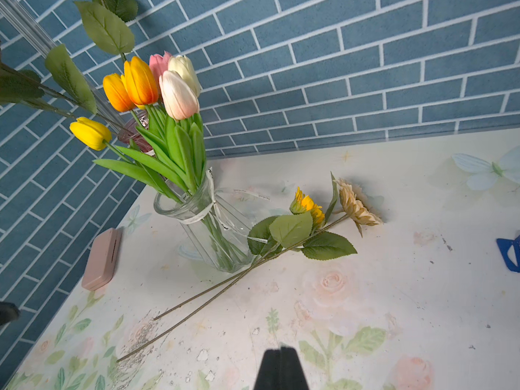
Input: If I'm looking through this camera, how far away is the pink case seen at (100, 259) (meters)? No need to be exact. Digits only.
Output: 0.63
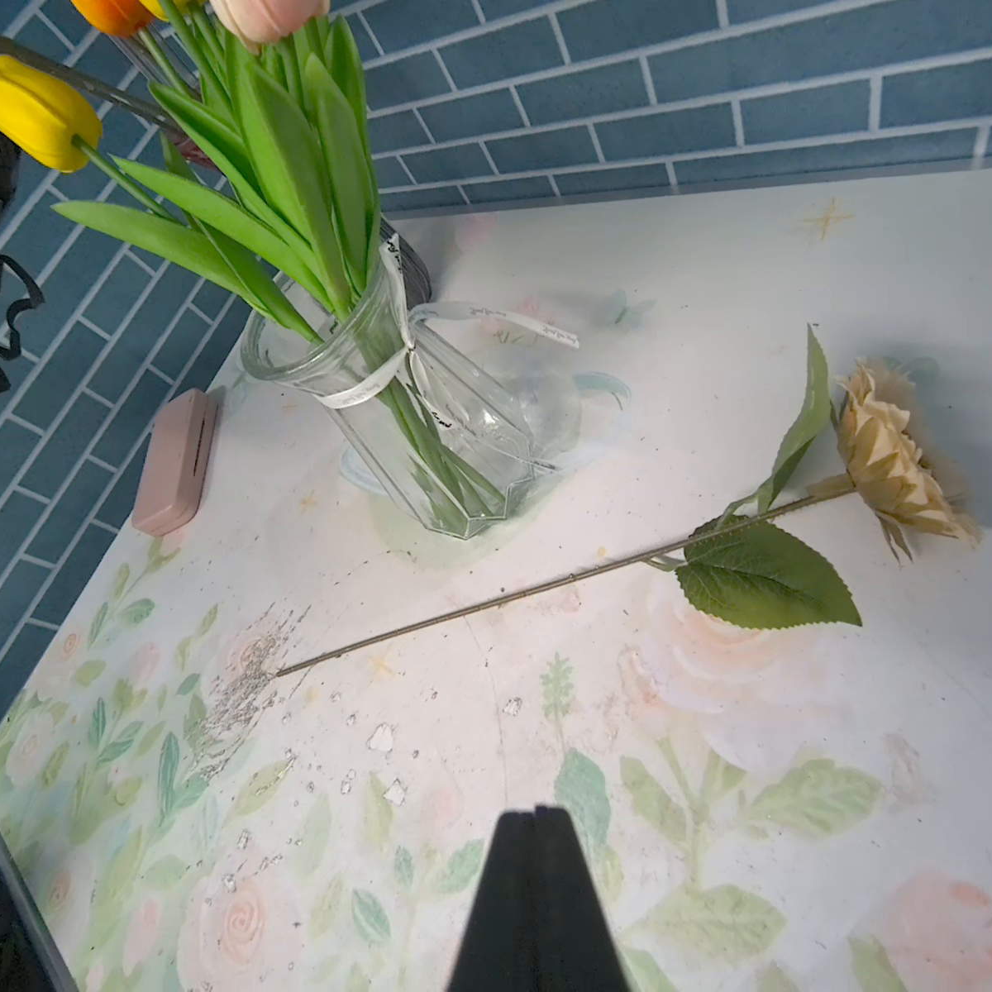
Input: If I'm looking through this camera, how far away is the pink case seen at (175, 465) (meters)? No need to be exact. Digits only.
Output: 0.59
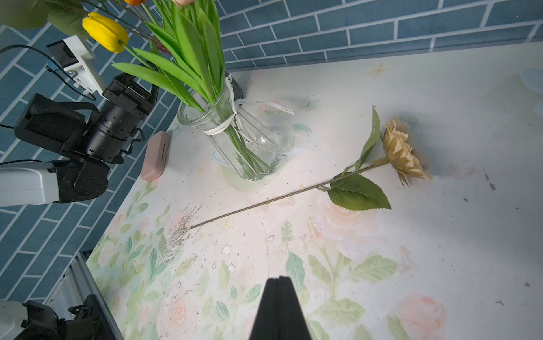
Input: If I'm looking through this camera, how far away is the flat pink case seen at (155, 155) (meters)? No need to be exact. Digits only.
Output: 0.60
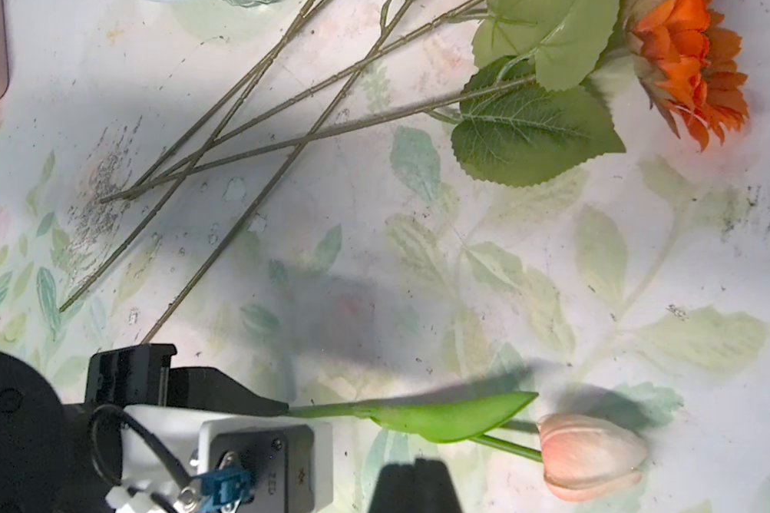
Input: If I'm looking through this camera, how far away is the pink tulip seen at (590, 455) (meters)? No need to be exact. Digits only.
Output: 0.23
